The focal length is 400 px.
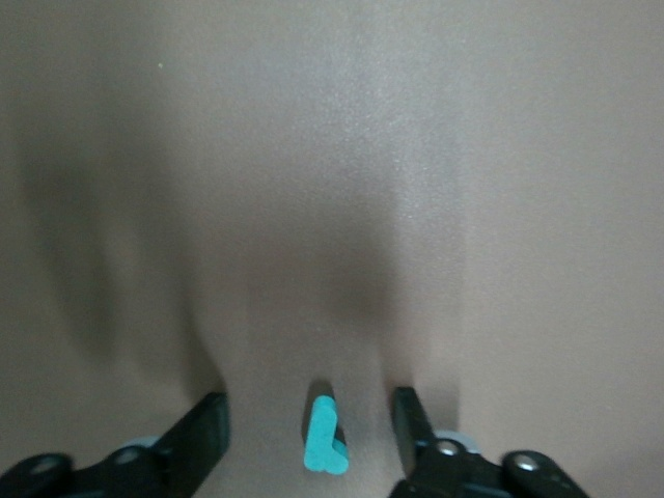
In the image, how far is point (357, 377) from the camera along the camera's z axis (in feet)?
0.482

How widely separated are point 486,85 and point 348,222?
0.065 m

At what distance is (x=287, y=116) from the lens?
13.4 centimetres

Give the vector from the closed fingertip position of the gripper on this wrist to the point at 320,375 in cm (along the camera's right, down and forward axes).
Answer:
(0.5, -1.8, -1.8)

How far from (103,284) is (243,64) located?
8.9 cm

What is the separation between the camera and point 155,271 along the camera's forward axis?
139 millimetres

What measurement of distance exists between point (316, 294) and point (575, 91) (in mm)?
112

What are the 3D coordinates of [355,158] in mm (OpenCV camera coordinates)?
(7, -32, 136)

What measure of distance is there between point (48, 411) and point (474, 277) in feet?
0.533

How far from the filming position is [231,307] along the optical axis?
0.142 meters

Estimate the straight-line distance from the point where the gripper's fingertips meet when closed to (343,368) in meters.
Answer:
0.030

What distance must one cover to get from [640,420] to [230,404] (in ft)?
0.512

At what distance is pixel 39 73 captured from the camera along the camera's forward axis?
0.424 ft

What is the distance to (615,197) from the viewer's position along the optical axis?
14.1cm

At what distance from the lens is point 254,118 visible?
0.133 m

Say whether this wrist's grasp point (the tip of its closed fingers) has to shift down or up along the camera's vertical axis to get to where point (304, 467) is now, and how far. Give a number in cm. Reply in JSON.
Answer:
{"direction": "down", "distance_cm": 1.9}

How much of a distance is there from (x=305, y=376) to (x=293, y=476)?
41 mm

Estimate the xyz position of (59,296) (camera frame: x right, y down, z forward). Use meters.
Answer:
(-0.097, 0.015, 0.140)

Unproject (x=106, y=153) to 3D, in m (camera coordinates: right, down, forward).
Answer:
(-0.077, -0.034, 0.133)

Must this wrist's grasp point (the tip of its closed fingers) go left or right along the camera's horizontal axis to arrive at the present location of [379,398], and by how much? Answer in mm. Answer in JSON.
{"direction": "right", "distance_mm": 27}

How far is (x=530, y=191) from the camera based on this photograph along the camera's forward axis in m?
0.140

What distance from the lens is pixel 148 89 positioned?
0.131 meters
